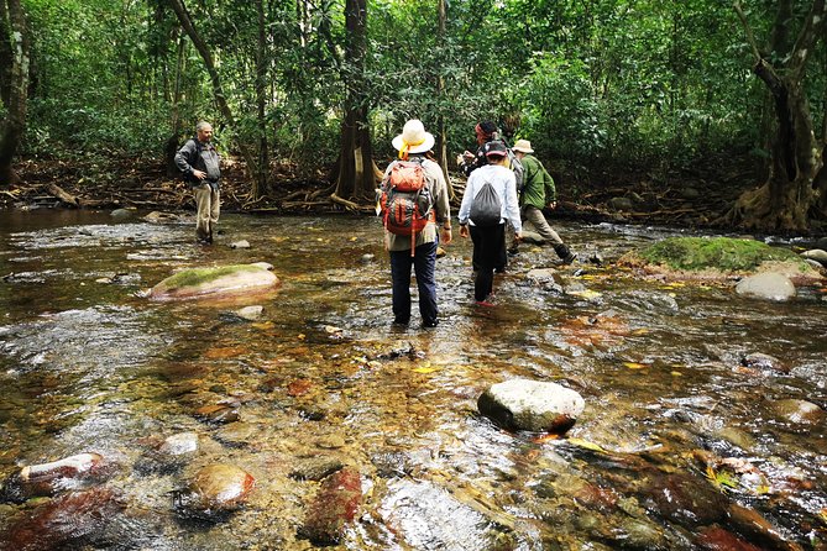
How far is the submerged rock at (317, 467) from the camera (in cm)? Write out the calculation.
Opposite edges: (289, 473), (345, 466)
Real span ≈ 32.5 cm
Apparent span = √((345 − 289)² + (473 − 466)²) = 56 px
Focal length ≈ 590 px
Distance from the camera = focal length × real span / apparent span = 590 × 32.5 / 56 = 342.4 cm
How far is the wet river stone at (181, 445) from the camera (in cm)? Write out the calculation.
Opposite edges: (159, 448), (198, 440)
Real span ≈ 24.3 cm
Apparent span = √((198 − 159)² + (448 − 440)²) = 40 px
Distance from the camera = focal length × real span / apparent span = 590 × 24.3 / 40 = 358.4 cm
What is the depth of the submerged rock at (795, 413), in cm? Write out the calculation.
Opposite edges: (771, 408), (824, 413)
Real span ≈ 37.3 cm
Apparent span = √((824 − 771)² + (413 − 408)²) = 53 px
Distance from the camera = focal length × real span / apparent span = 590 × 37.3 / 53 = 415.2 cm
